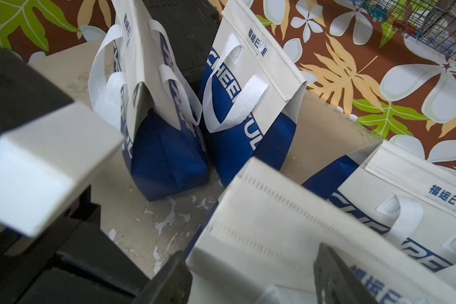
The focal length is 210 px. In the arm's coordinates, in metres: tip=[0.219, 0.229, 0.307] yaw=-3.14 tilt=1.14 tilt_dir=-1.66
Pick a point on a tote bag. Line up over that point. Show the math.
Tote bag: at (255, 250)
Spot straight below the gripper: (254, 261)
Offset right in the image ≈ 0.000 m
Offset up in the image ≈ 0.003 m
Image right, in the arm's axes = (cos(yaw), sin(yaw)) = (cos(-3.14), sin(-3.14)) = (-1.000, -0.002)
Image up, in the arm's axes = (-sin(yaw), cos(yaw)) = (0.002, -1.000)
Move = offset right · image right + offset up · image up = 0.000 · (-1.000, -0.002) + 0.003 · (0.002, -1.000) = (0.000, -0.003) m
Target = tip + move = (0.219, 0.229) + (0.000, -0.003) = (0.219, 0.226) m
Length of the move = √(0.000² + (-0.003)²) = 0.003 m
Lined up before moving (within 0.02 m)? 0.003 < 0.02, so yes
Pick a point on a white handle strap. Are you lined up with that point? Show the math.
White handle strap: at (251, 94)
Spot straight below the gripper: (254, 261)
Offset right in the image ≈ 0.009 m
Offset up in the image ≈ 0.191 m
Image right, in the arm's axes = (cos(yaw), sin(yaw)) = (cos(-3.14), sin(-3.14)) = (-1.000, -0.002)
Image up, in the arm's axes = (-sin(yaw), cos(yaw)) = (0.002, -1.000)
Move = offset right · image right + offset up · image up = 0.009 · (-1.000, -0.002) + 0.191 · (0.002, -1.000) = (-0.009, -0.191) m
Target = tip + move = (0.219, 0.229) + (-0.009, -0.191) = (0.210, 0.038) m
Length of the move = √((-0.009)² + (-0.191)²) = 0.191 m
Lined up (within 0.02 m)? 0.191 ≥ 0.02, so no
